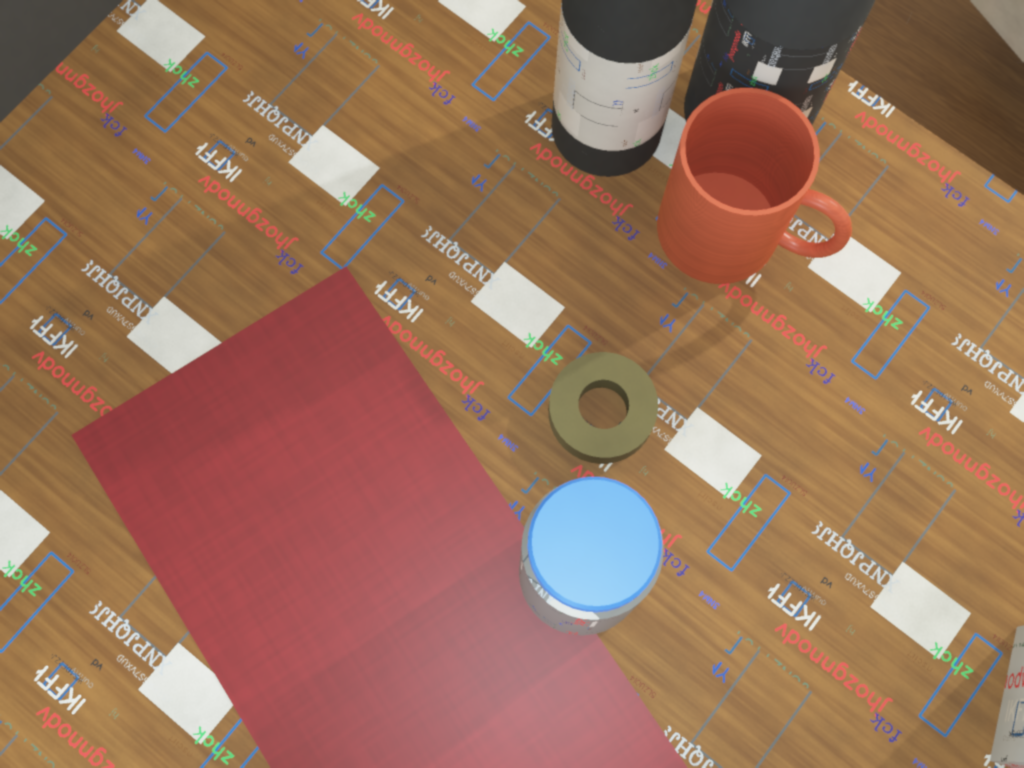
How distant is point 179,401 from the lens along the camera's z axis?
823mm

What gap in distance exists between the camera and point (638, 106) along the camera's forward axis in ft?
2.545

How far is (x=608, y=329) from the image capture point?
83.9cm

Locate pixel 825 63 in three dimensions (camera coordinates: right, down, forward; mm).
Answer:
(181, -185, 744)

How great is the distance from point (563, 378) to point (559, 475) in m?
0.061

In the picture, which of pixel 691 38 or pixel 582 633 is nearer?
pixel 582 633

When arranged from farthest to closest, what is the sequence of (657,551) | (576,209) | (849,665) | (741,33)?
(576,209) > (849,665) > (741,33) > (657,551)

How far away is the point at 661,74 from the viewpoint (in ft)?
2.455

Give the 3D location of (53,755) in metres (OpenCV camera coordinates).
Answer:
(-0.272, 0.221, 0.764)

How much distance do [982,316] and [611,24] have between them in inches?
13.12

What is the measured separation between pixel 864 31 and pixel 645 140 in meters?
1.049

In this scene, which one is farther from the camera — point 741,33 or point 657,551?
point 741,33

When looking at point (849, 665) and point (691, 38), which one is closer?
point (849, 665)

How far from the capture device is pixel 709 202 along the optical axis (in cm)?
74.1

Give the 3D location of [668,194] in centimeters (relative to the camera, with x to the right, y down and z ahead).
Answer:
(9.7, -11.8, 80.2)

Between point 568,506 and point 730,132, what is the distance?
0.280 m

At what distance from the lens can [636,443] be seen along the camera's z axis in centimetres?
79.9

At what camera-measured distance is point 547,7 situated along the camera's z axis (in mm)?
903

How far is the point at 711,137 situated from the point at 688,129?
0.207ft

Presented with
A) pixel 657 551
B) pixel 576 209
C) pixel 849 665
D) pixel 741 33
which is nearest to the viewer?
pixel 657 551

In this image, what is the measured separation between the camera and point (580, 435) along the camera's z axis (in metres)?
0.800

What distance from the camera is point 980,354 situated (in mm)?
837

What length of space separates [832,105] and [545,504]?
15.20 inches
